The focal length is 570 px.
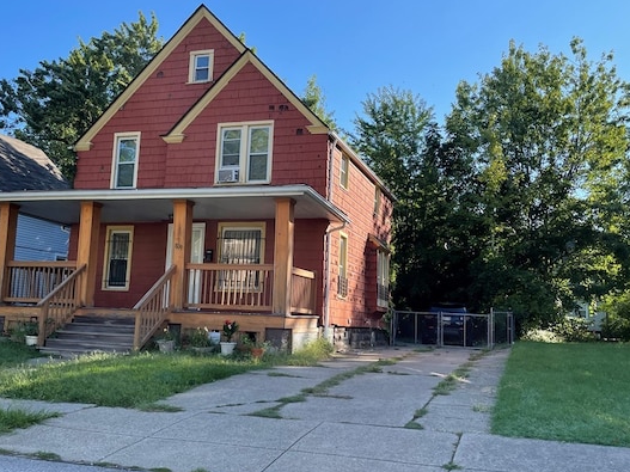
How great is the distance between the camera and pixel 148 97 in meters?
16.9

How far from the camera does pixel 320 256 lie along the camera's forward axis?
47.3ft

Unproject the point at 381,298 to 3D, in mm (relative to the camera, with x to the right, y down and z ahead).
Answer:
(2371, 2208, 20221)

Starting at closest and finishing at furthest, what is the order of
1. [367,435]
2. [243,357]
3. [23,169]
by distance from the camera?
[367,435] → [243,357] → [23,169]

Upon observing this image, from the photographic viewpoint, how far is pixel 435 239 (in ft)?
80.1

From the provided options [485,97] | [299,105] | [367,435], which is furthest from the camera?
[485,97]

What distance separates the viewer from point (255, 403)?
23.8 feet

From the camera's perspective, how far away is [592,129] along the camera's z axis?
24.9 metres

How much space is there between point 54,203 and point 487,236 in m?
16.9

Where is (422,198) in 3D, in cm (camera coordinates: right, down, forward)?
(472, -163, 2510)

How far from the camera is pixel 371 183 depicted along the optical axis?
62.9 ft

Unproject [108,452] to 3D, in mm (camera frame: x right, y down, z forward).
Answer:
(-1877, 1963, 5087)

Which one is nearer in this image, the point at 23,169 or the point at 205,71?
the point at 205,71

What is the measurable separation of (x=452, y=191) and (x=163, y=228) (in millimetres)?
14093

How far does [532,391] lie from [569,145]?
1964 centimetres

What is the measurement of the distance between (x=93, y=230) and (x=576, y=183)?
20.2m

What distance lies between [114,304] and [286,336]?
666 cm

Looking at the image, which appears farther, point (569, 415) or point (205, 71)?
point (205, 71)

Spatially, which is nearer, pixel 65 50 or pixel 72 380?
pixel 72 380

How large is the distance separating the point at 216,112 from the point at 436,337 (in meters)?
10.8

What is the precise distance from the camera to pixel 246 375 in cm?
931

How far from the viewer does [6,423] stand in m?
5.80

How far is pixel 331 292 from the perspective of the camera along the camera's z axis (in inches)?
589
